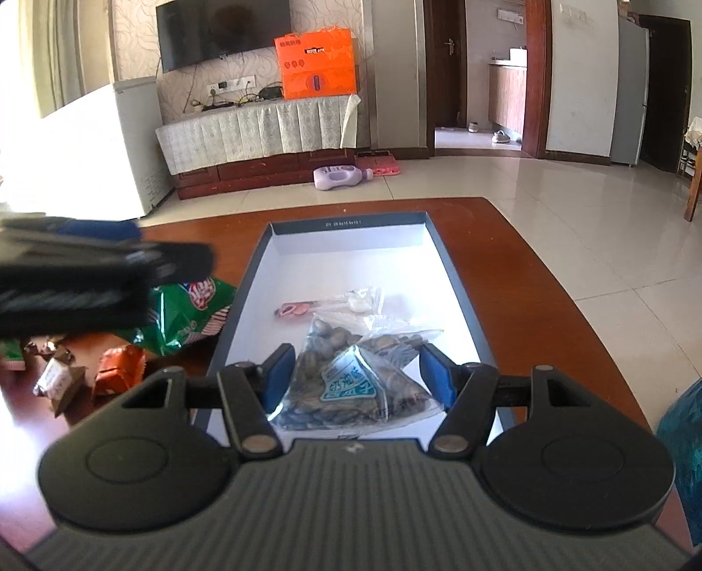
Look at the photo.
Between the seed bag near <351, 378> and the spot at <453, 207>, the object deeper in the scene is the spot at <453, 207>.
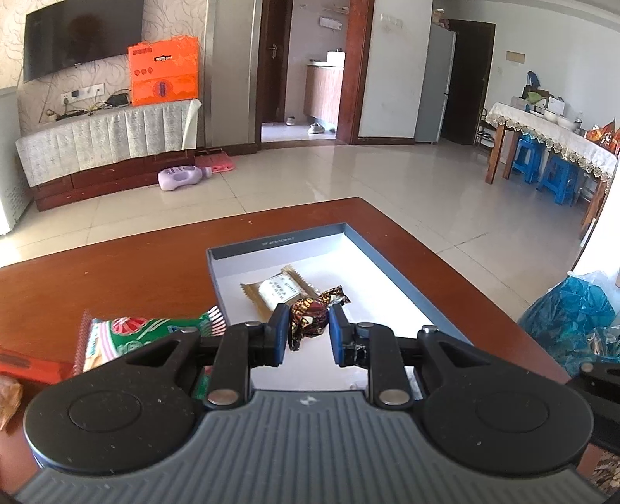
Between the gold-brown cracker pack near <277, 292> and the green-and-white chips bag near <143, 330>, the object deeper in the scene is the gold-brown cracker pack.
